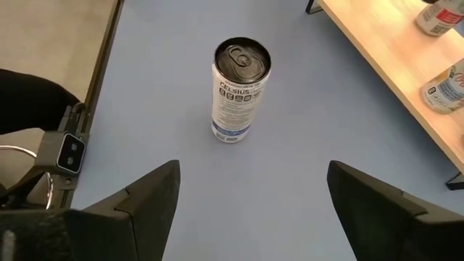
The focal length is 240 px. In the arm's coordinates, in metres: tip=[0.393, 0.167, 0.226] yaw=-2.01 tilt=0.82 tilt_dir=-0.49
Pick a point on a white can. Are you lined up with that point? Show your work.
White can: at (442, 91)
Going straight down, the gripper lands at: (234, 220)
Error right in the image ~ 0.291 m
Error up in the image ~ 0.166 m
Image right, in the arm's axes = (cos(yaw), sin(yaw)) = (cos(-2.01), sin(-2.01)) = (-0.425, -0.905)
Image up, in the arm's axes = (-sin(yaw), cos(yaw)) = (0.905, -0.425)
Move = error right * image right + error up * image up = 0.291 * (-0.425, -0.905) + 0.166 * (0.905, -0.425) = (0.027, -0.334) m
Goal = tip + move = (0.393, 0.167) + (0.027, -0.334) = (0.420, -0.167) m
Length of the move = sqrt(0.027**2 + (-0.334)**2) = 0.335 m
Lined up (within 0.02 m)? 0.335 >= 0.02, so no
